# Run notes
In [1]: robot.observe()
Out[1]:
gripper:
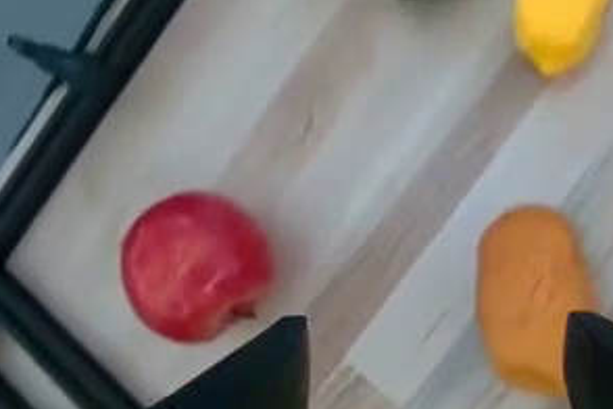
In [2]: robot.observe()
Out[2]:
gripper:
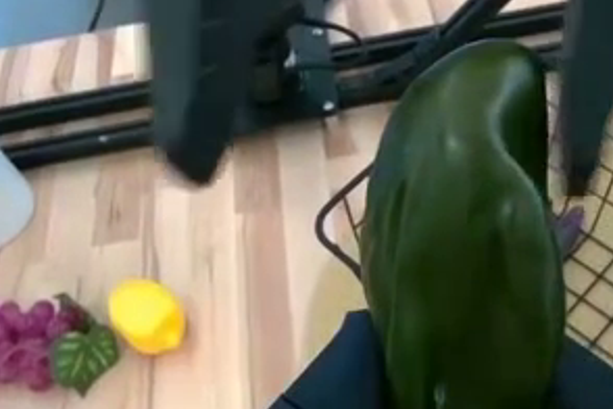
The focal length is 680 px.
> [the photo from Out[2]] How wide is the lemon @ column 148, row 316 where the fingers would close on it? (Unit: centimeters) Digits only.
5.8
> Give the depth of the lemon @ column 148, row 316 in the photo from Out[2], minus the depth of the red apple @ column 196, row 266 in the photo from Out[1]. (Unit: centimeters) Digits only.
17.2
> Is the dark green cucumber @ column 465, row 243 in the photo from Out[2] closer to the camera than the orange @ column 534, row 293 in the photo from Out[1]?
Yes.
